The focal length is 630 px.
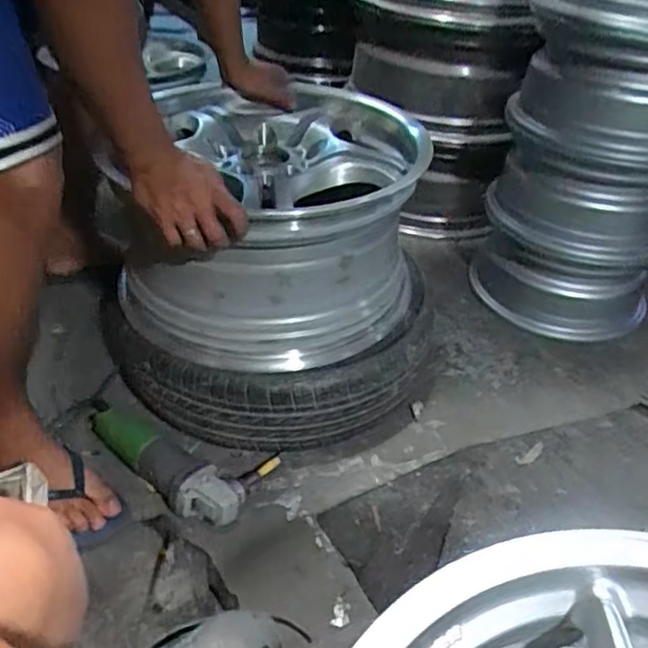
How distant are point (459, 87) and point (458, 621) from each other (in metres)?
1.095

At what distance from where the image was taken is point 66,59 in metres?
0.720

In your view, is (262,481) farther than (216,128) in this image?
No

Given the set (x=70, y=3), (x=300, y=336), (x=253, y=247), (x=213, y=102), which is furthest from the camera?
(x=213, y=102)

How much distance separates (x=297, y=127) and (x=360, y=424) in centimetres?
48.2

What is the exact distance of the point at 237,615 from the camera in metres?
0.628

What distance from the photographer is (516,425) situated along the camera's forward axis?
1.005m

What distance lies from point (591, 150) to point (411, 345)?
1.360 feet

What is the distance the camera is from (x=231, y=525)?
83.9cm

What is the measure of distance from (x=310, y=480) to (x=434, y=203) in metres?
0.767

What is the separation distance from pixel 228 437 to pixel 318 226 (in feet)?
1.135

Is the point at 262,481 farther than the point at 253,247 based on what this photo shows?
Yes

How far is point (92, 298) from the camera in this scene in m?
1.205

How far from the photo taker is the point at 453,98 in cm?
127.9

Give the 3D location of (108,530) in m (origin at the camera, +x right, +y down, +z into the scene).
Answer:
(-0.282, 0.270, 0.826)

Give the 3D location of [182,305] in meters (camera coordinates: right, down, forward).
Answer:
(-0.196, -0.025, 0.873)

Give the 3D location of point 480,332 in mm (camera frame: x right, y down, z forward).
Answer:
(297, 16, 1189)

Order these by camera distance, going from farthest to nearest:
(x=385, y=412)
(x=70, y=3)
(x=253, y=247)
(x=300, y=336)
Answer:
(x=385, y=412) > (x=300, y=336) > (x=253, y=247) > (x=70, y=3)

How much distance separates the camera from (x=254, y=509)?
2.849 feet

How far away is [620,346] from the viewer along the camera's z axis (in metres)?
1.134

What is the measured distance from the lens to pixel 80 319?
46.71 inches

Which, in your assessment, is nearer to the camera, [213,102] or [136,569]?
[136,569]

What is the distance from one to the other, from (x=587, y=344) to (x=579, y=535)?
2.602ft
